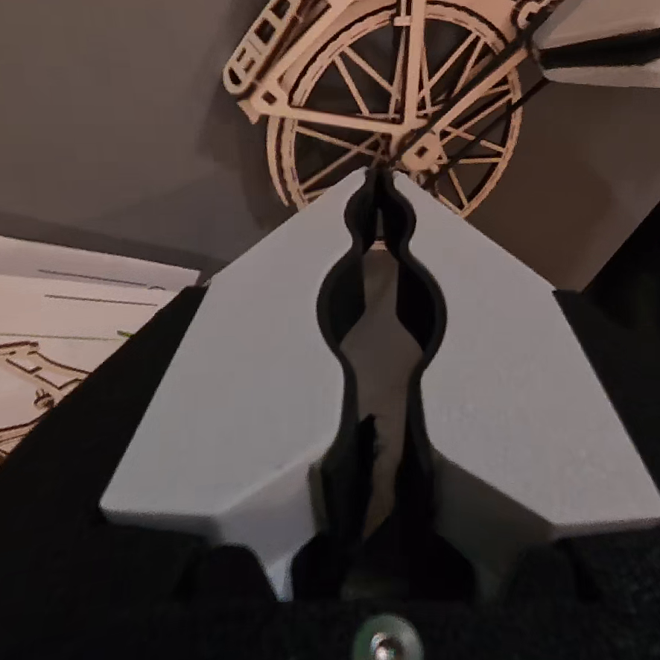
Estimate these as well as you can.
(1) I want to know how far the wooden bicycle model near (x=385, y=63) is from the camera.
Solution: 5.4 inches.
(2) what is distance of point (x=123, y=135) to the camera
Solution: 5.0 inches.
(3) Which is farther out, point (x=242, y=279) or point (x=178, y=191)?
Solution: Point (x=178, y=191).
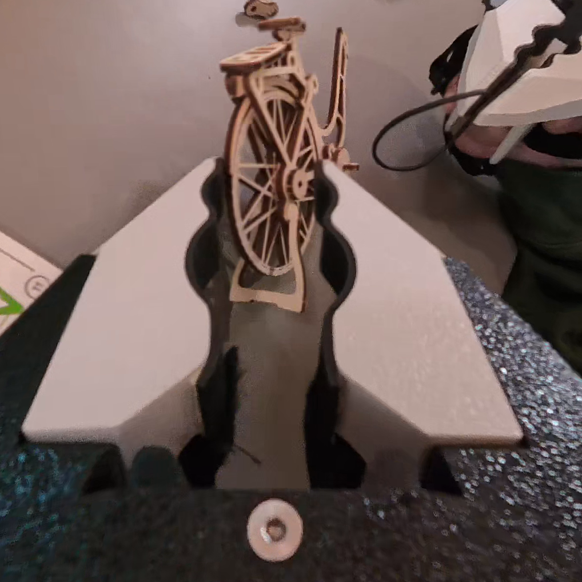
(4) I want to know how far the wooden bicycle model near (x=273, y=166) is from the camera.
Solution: 5.3 inches.
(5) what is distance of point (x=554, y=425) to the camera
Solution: 2.8 inches.
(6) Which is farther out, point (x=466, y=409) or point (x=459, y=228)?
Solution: Point (x=459, y=228).
